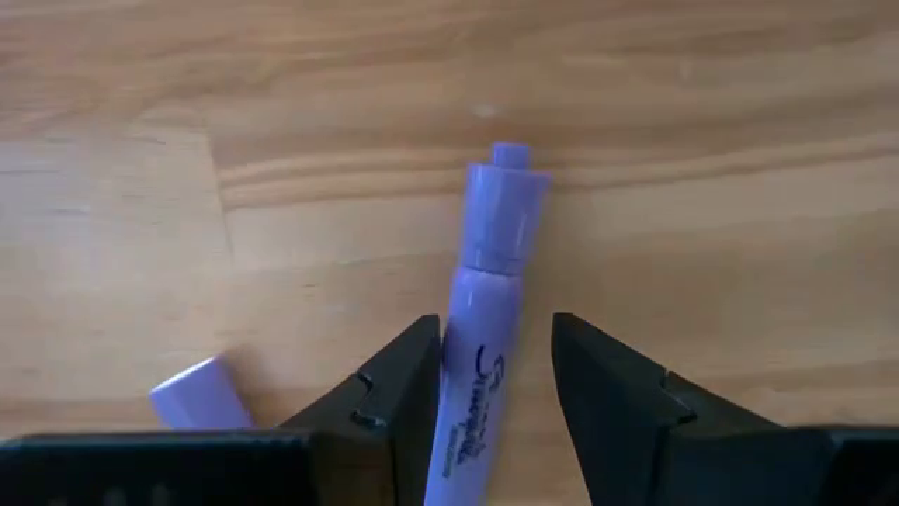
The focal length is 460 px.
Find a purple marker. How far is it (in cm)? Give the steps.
Location: (503, 194)
Edge pixels: (448, 321), (516, 331)
Span in the image = sqrt((516 - 448)**2 + (331 - 321)**2) = 69 px
True span ~ 1.7 cm
Depth = focal length * true span / span in the image = 460 * 1.7 / 69 = 11.3 cm
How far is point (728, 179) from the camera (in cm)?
10.9
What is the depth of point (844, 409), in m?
0.12
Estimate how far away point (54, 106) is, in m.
0.12
